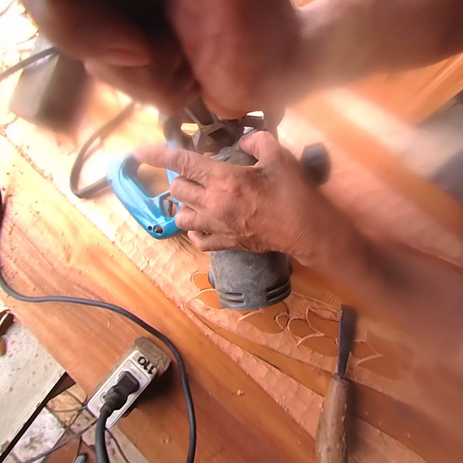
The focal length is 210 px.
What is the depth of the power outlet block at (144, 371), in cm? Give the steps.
Edges: (157, 345), (95, 417)
Actual size ~ 12.7 cm
Size in the image = sqrt((157 - 95)**2 + (417 - 345)**2) = 95 px
Depth = focal length * actual size / size in the image = 210 * 12.7 / 95 = 28.1 cm
